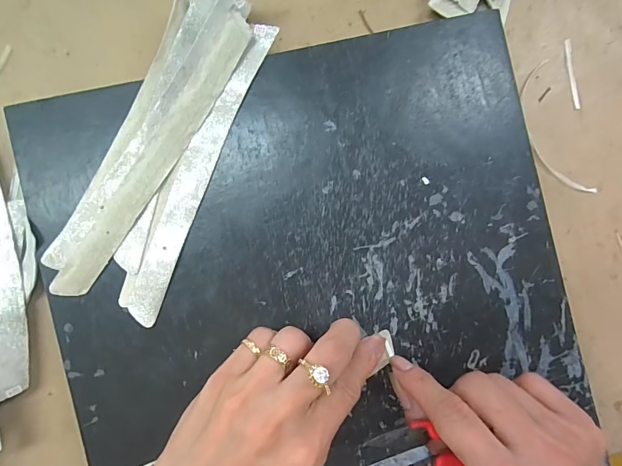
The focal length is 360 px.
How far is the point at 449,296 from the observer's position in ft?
0.72

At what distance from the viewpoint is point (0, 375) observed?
219 mm

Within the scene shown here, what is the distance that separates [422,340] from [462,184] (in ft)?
0.33

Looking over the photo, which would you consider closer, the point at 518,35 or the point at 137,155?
the point at 137,155

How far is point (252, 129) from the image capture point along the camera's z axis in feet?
0.72

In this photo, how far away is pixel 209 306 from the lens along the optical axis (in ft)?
0.72

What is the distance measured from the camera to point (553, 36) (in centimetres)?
24.8

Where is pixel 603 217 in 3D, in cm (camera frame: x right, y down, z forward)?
(20.3, -1.1, 24.9)

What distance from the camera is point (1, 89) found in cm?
23.5

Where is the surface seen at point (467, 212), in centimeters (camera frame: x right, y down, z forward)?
(9.7, -1.3, 22.2)

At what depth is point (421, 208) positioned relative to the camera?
8.74 inches

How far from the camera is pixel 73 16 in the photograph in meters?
0.24

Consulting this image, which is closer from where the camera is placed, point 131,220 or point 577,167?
point 131,220

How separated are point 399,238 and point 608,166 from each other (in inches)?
6.37

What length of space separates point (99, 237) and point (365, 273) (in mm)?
159

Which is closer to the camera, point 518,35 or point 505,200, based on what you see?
point 505,200

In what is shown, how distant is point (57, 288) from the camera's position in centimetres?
20.9

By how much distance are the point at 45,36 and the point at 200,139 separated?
5.24 inches

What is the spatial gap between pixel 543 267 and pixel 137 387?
0.852ft

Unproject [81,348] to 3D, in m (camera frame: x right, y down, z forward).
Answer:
(-0.139, 0.070, 0.217)

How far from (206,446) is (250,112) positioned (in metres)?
0.18
